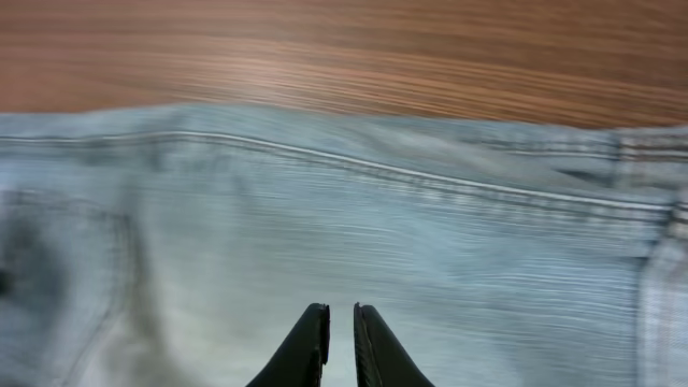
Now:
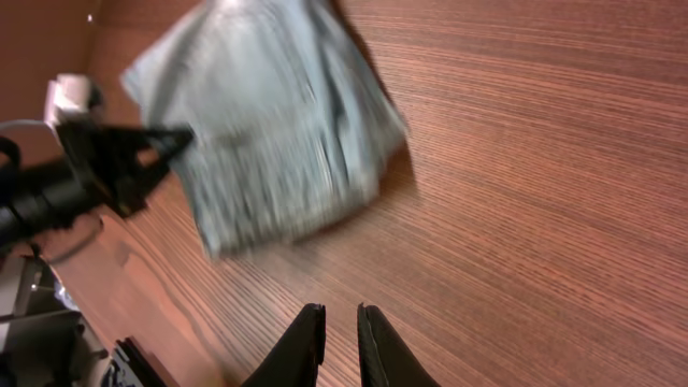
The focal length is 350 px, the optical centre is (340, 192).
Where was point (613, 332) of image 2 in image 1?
out of view
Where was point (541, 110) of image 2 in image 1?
[422, 116]
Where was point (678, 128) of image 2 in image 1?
[585, 132]
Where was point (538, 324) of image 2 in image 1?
out of view
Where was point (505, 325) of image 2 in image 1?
out of view
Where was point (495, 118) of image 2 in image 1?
[366, 131]
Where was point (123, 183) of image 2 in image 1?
out of view
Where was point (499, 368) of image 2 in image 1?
out of view
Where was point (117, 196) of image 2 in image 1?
moved
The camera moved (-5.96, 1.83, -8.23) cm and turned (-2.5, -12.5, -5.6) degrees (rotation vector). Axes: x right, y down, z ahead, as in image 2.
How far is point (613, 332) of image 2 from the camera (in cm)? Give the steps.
Match in image 1: out of view, so can't triangulate
Estimated depth ~ 22.4 cm
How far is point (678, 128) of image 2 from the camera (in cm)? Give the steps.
Match in image 1: (585, 132)
Lens distortion: small
Corrected for the turn = (585, 132) rotated by (2.5, 12.5, 5.6) degrees = (732, 135)
Shift in x = 732 - 678 = 54 px
Pixels from centre = 732 - 340 = 392 px
Depth = (focal length * move right - pixels from centre * move ahead) / shift = (350 * (-5.96) - 392 * (-8.23)) / 54 = (-2086 - (-3226.16)) / 54 = 1140.16 / 54 = 21.1 cm
